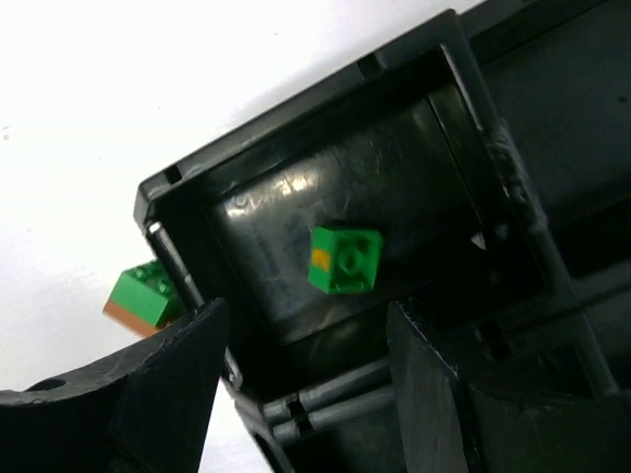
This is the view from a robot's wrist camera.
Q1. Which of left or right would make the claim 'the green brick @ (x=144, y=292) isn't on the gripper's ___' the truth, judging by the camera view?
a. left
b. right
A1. b. right

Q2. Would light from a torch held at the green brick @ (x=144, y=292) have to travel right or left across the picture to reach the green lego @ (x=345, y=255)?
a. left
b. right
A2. b. right

